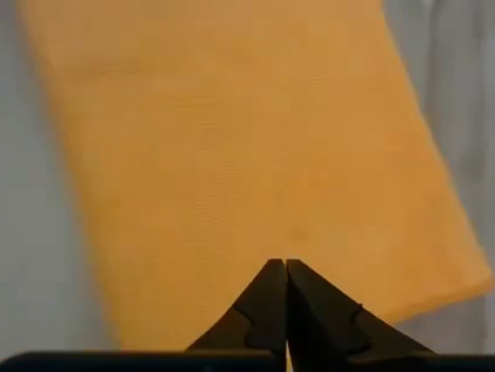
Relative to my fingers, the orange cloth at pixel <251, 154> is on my left.
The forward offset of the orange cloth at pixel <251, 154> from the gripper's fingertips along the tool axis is 0.098 metres.
